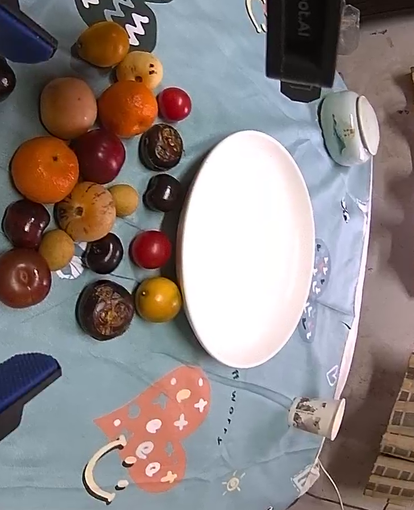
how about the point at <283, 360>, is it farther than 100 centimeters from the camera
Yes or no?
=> No.
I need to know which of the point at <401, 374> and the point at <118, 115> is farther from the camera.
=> point at <401, 374>
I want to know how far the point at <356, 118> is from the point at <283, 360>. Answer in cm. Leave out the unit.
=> 40.1
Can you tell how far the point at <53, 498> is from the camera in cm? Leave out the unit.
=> 23.2
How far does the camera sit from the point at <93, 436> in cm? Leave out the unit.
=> 26.5
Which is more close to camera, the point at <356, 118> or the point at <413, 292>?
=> point at <356, 118>
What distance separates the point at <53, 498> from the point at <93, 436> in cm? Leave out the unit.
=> 7.6
